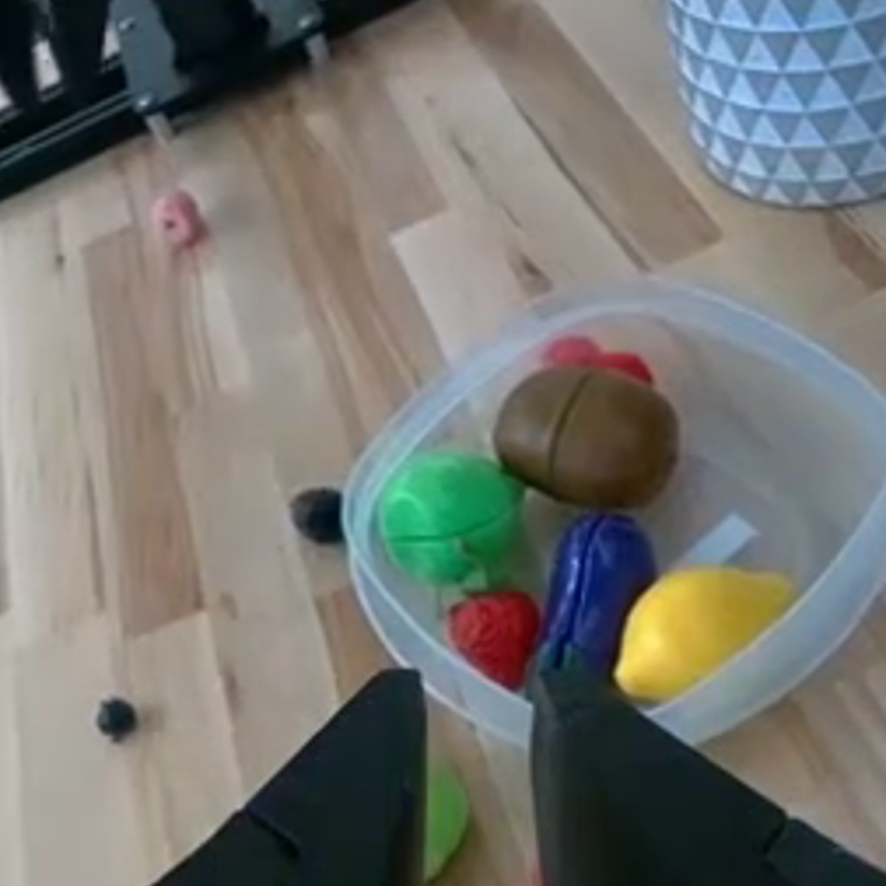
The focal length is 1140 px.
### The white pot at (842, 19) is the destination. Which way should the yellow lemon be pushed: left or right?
Right

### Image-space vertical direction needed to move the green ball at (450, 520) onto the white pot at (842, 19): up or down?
Up

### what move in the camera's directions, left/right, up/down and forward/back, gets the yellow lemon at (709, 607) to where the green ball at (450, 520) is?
Left 7.3 centimetres, up 2.6 centimetres, forward 5.1 centimetres

